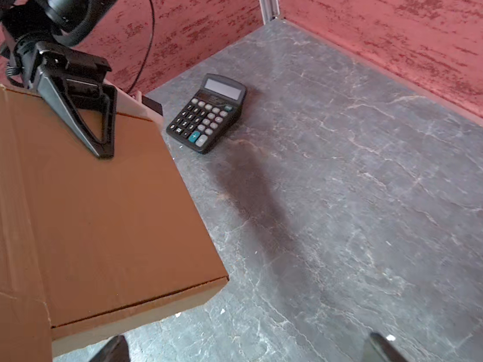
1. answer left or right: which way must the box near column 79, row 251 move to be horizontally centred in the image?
Right.
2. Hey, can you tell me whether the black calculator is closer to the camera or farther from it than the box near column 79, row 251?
Farther.
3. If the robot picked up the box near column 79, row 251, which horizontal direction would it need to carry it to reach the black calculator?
Right.
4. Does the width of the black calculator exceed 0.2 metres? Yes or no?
No.
